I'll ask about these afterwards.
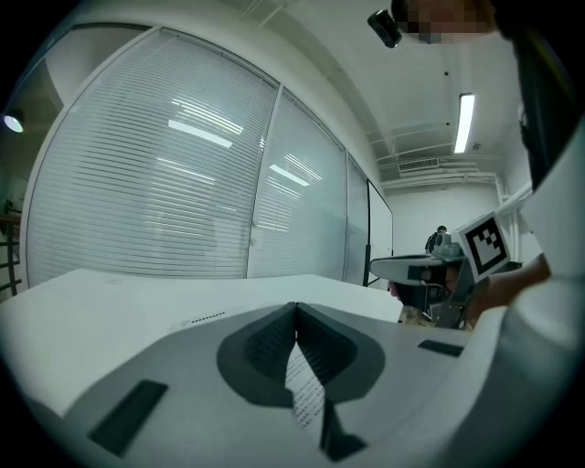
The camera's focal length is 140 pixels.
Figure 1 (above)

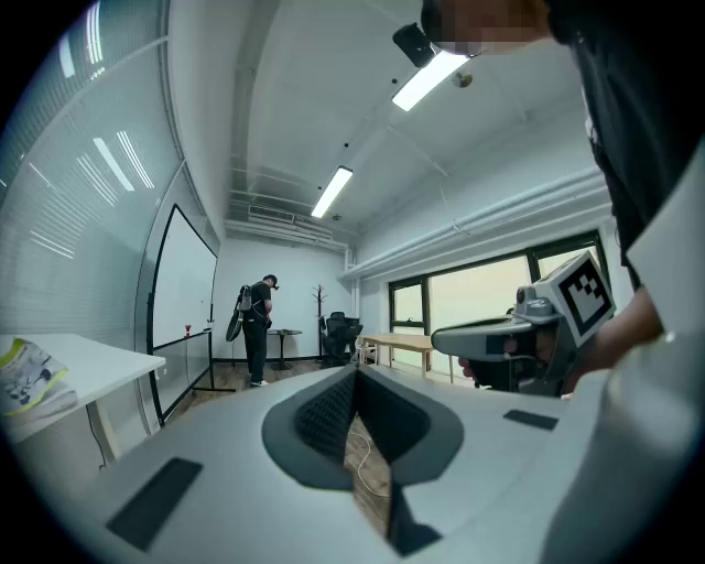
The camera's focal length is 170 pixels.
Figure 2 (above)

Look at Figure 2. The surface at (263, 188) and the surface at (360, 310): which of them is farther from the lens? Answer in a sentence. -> The surface at (360, 310) is the farther one.
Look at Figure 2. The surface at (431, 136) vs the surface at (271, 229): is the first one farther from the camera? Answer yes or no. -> No
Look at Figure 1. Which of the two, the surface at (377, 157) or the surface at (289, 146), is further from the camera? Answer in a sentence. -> The surface at (377, 157) is deeper.
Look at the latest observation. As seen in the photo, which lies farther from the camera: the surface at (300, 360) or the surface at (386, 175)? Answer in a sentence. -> The surface at (300, 360) is farther.
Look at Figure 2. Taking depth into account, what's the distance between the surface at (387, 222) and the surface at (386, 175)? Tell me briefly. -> Looks like 101.1cm.
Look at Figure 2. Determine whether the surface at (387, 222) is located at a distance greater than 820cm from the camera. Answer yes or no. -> No
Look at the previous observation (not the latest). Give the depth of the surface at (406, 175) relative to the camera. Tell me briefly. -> Roughly 250.3cm from the viewpoint.
